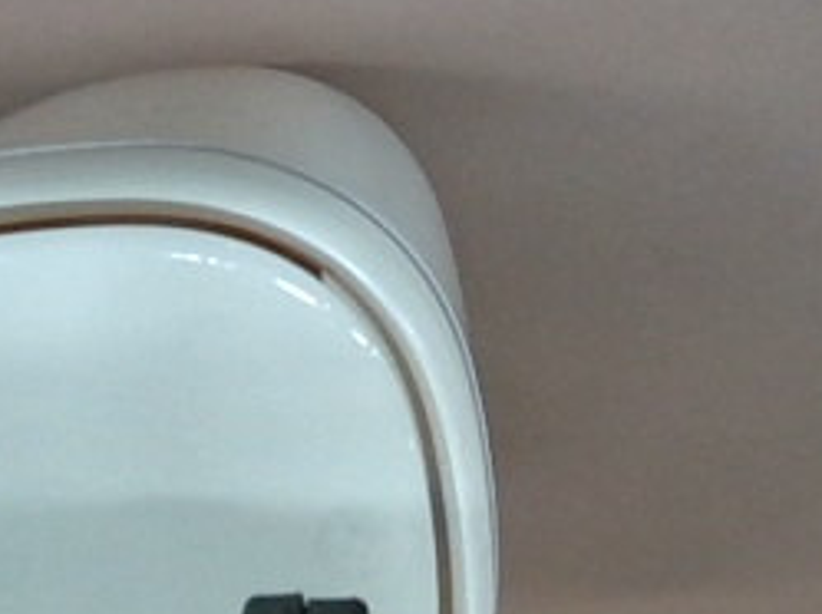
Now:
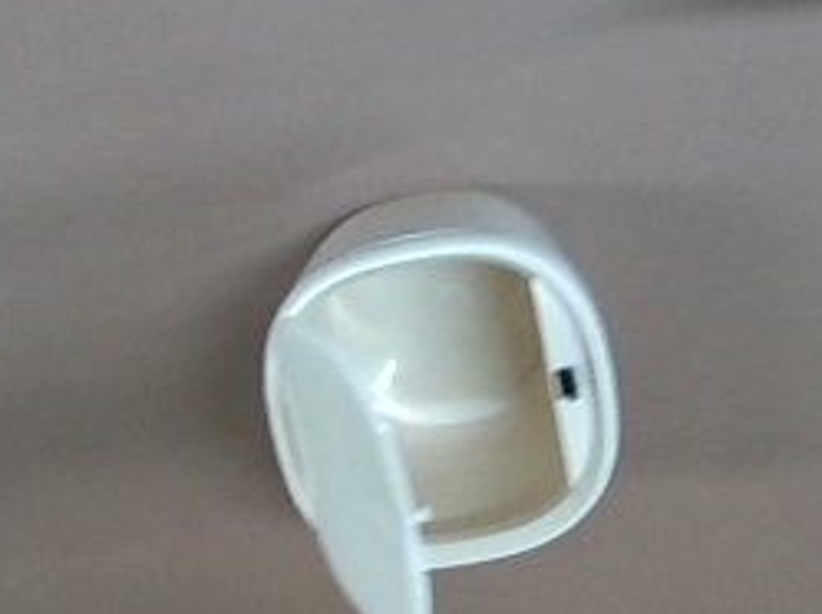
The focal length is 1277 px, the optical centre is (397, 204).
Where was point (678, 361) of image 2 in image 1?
[640, 416]
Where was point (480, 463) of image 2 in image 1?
hidden
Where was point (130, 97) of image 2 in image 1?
out of view
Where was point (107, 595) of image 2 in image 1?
out of view
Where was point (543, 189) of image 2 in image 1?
[422, 82]
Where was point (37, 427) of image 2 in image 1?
out of view
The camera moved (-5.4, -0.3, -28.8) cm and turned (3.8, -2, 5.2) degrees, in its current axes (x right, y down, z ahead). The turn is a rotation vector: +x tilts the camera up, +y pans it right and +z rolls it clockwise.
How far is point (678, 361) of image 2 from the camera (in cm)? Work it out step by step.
Match in image 1: (640, 416)
Lens distortion: small
Corrected for the turn = (640, 416) rotated by (-3.8, 2, -5.2) degrees = (712, 480)
Parallax in y = 480 - 361 = 119 px
Pixels from centre = 480 - 204 = 276 px
Depth = (focal length * move down - pixels from centre * move ahead) / parallax = (1277 * (-0.3) - 276 * (-28.8)) / 119 = (-383.1 - (-7948.8)) / 119 = 7565.7 / 119 = 63.6 cm
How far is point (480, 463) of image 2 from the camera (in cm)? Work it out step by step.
Match in image 1: hidden, so can't triangulate
Depth: about 58.4 cm
